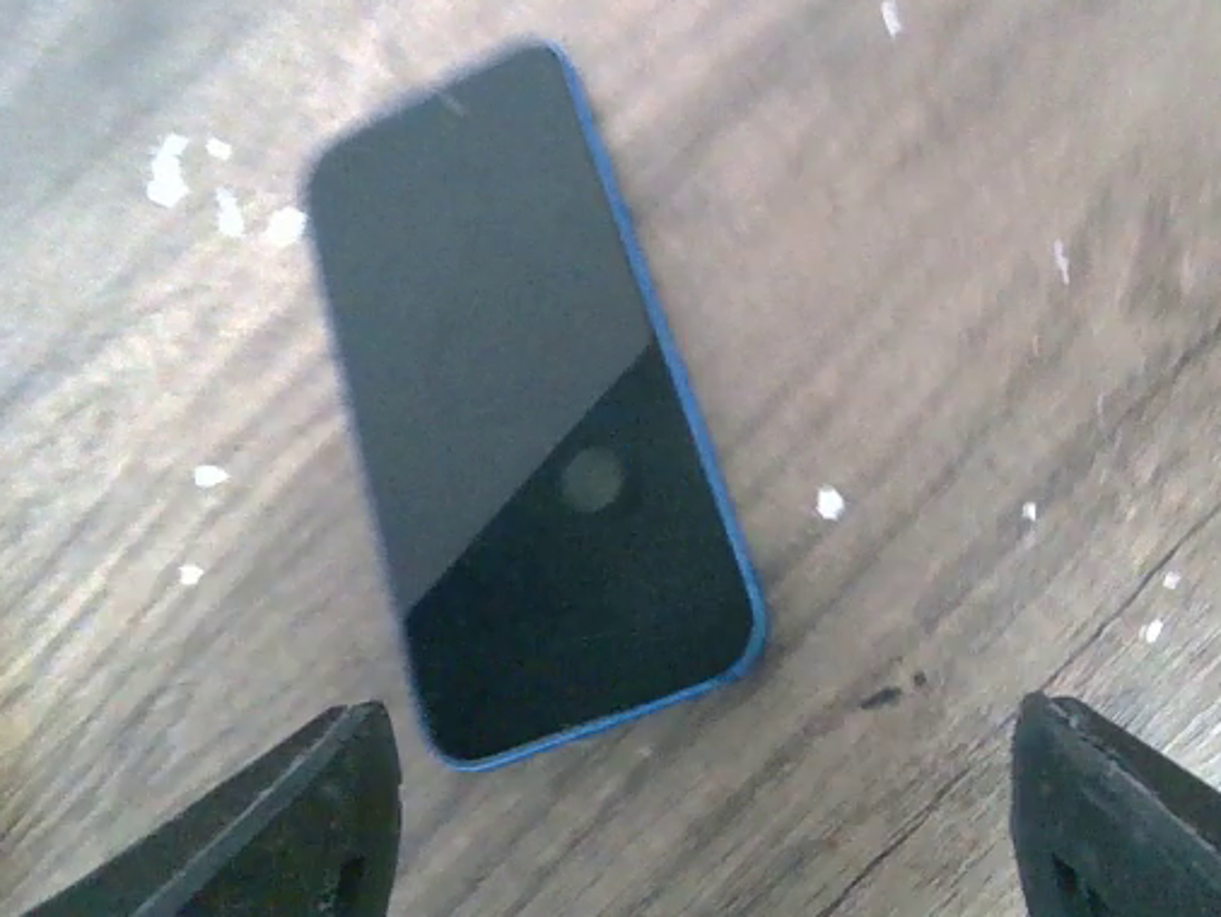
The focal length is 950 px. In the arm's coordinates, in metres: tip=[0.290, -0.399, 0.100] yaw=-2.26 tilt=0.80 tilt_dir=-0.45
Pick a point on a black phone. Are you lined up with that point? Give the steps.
Black phone: pixel (568, 556)
Spot straight below the gripper: (809, 753)
Error right in the image ≈ -0.043 m
Error up in the image ≈ 0.035 m
Image right, in the arm's axes = (cos(yaw), sin(yaw)) = (cos(-2.26), sin(-2.26)) = (-0.636, -0.772)
Image up, in the arm's axes = (-sin(yaw), cos(yaw)) = (0.772, -0.636)
Move = error right × image right + error up × image up = -0.043 × (-0.636, -0.772) + 0.035 × (0.772, -0.636) = (0.054, 0.011) m
Goal = tip + move = (0.290, -0.399) + (0.054, 0.011) = (0.344, -0.388) m
Distance to move = √(0.054² + 0.011²) = 0.055 m
Lined up (within 0.02 m)? 0.055 ≥ 0.02, so no
